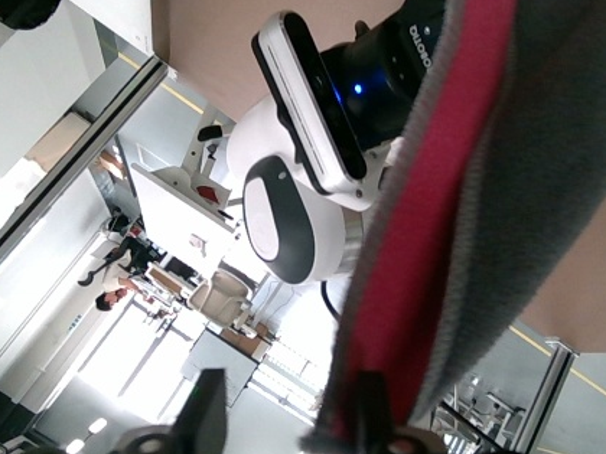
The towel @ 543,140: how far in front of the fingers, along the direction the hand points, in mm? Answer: 11
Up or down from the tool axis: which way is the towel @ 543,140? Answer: up
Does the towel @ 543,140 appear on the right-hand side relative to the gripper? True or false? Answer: True.
